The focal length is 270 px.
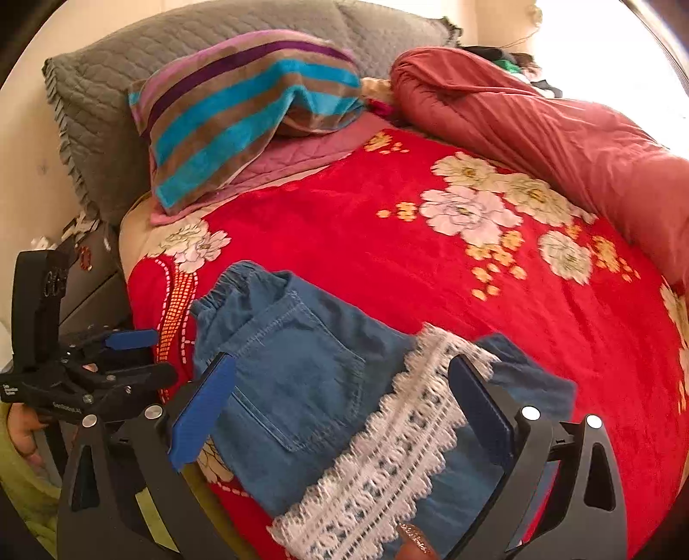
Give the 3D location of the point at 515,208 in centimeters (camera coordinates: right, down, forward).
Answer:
(29.4, -12.9, 36.7)

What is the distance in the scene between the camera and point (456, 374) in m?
0.105

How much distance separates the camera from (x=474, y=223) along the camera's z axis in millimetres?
349

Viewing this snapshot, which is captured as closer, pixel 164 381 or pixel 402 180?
pixel 164 381

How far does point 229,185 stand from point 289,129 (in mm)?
181

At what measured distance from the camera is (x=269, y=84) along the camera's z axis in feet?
1.332

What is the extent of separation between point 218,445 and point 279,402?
61 millimetres

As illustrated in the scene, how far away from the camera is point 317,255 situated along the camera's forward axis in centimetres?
33.3

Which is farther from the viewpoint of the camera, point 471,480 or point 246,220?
point 246,220

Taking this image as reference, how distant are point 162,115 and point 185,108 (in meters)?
0.060

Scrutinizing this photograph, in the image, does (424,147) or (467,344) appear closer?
(467,344)

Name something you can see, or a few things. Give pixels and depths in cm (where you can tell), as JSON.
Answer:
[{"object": "white lace band", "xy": [387, 452]}, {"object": "striped towel", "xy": [240, 107], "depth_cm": 40.8}]

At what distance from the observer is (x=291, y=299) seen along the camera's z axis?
233 millimetres

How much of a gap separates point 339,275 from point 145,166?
63.8cm

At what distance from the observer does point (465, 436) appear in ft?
0.494

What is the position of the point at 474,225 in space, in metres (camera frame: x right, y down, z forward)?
(0.193, -0.086, 0.347)

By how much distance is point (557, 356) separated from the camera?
0.203m

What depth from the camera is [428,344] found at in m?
0.197
